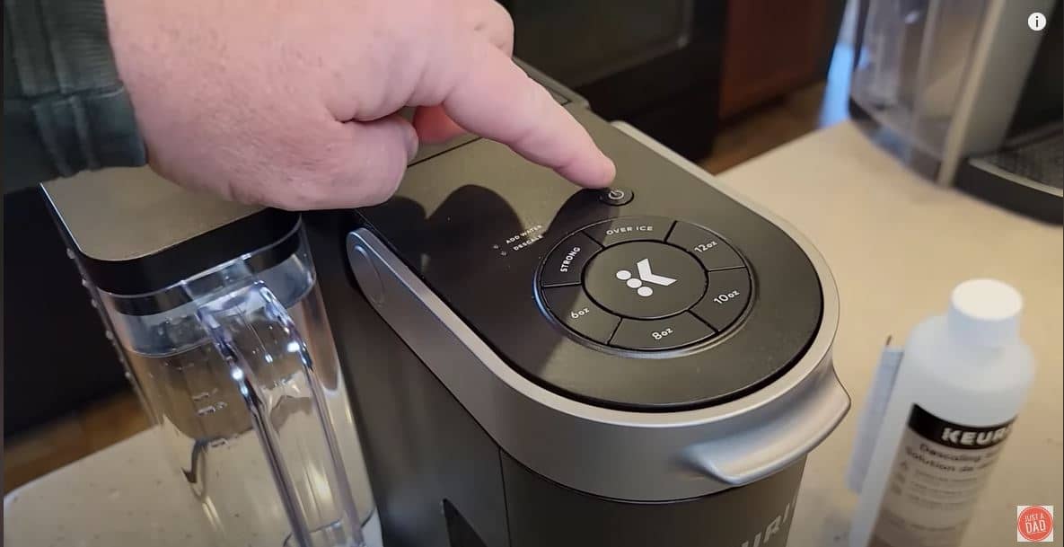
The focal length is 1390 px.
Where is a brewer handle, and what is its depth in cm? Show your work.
Pixel: (775, 436)
Edges: (705, 472), (847, 396)
Size in the image = √((847 − 705)² + (472 − 396)²) = 161 px
Physical size ≈ 5.7 cm
Distance = focal length × physical size ÷ size in the image = 1390 × 5.7 ÷ 161 = 49.2 cm
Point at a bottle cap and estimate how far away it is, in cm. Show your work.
Pixel: (985, 312)
Edges: (949, 310), (1018, 315)
Size in the image = √((1018 − 949)² + (315 − 310)²) = 69 px
Physical size ≈ 2.8 cm
Distance = focal length × physical size ÷ size in the image = 1390 × 2.8 ÷ 69 = 56.4 cm
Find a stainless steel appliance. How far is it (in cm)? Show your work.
Pixel: (480, 346)
Edges: (103, 308), (844, 391)
Size in the image = √((844 − 103)² + (391 − 308)²) = 746 px
Physical size ≈ 29.1 cm
Distance = focal length × physical size ÷ size in the image = 1390 × 29.1 ÷ 746 = 54.2 cm
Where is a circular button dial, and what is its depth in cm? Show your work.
Pixel: (645, 284)
Edges: (540, 280), (751, 286)
Size in the image = √((751 − 540)² + (286 − 280)²) = 211 px
Physical size ≈ 7.9 cm
Distance = focal length × physical size ÷ size in the image = 1390 × 7.9 ÷ 211 = 52.0 cm
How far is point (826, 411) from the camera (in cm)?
49.8
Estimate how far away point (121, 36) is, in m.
0.459
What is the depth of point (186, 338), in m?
0.605
